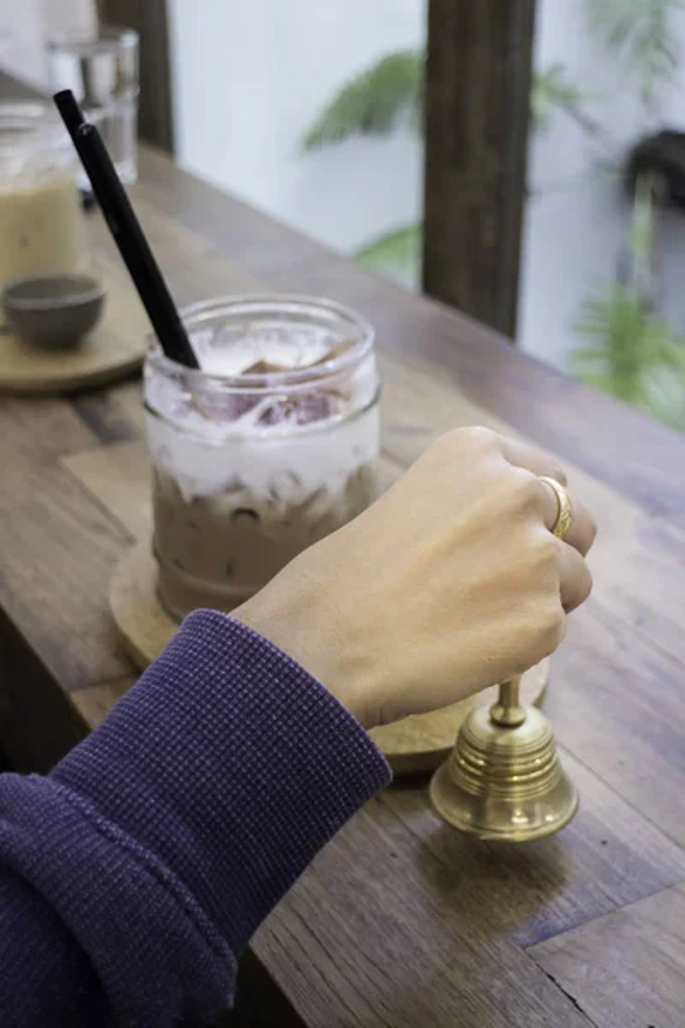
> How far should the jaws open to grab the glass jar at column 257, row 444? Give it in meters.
0.092 m
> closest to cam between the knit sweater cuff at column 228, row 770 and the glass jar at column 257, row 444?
The knit sweater cuff
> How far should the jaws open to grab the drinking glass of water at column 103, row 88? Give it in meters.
0.056 m
